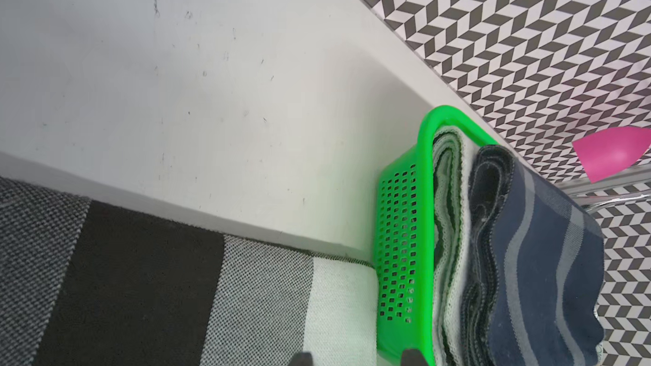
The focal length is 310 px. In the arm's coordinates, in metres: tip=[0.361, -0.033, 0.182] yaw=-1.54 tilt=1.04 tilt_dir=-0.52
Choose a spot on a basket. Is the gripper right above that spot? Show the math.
Basket: at (398, 245)
Where the gripper would land: (178, 320)
Offset right in the picture ≈ 0.176 m
Offset up in the picture ≈ 0.054 m
Picture right, in the arm's axes = (cos(yaw), sin(yaw)) = (cos(-1.54), sin(-1.54)) = (0.031, -1.000)
Picture up, in the arm's axes = (-sin(yaw), cos(yaw)) = (1.000, 0.031)
Move = offset right × picture right + offset up × picture up = 0.176 × (0.031, -1.000) + 0.054 × (1.000, 0.031) = (0.059, -0.174) m
Goal = tip + move = (0.361, -0.033) + (0.059, -0.174) = (0.420, -0.207) m
Length of the move = √(0.059² + (-0.174)²) = 0.184 m
Lined up (within 0.02 m)? 0.184 ≥ 0.02, so no
